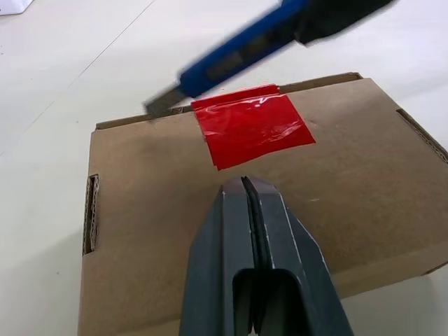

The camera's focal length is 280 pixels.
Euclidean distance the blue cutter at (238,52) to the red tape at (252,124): 3 cm.
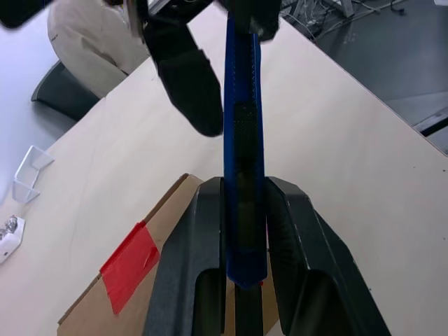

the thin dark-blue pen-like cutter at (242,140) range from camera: 10 cm.
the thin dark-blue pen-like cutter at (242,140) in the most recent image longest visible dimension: 9 cm.
